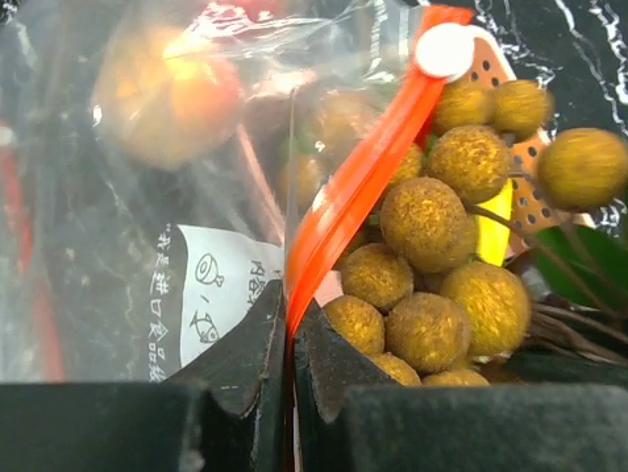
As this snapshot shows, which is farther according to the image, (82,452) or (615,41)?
(615,41)

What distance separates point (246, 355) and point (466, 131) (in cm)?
10.0

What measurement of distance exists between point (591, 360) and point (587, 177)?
0.057 metres

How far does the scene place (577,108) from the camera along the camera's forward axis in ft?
1.617

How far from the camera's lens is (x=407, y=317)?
138mm

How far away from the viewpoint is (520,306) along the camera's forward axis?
145mm

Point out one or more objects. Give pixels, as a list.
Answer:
- orange fruit (159, 96)

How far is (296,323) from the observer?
112 millimetres

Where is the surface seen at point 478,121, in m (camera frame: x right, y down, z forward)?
(0.053, -0.036, 0.166)

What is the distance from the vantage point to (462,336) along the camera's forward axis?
139 millimetres

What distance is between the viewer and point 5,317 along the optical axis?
329 mm

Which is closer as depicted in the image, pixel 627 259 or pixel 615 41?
pixel 627 259

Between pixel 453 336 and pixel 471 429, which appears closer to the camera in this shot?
pixel 471 429

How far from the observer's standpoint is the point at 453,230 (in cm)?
14.1

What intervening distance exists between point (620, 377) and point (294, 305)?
0.335 ft

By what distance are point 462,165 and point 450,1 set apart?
40.1cm

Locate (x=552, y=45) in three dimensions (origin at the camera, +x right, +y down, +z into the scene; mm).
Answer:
(232, -186, 505)

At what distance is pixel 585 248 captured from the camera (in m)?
0.161
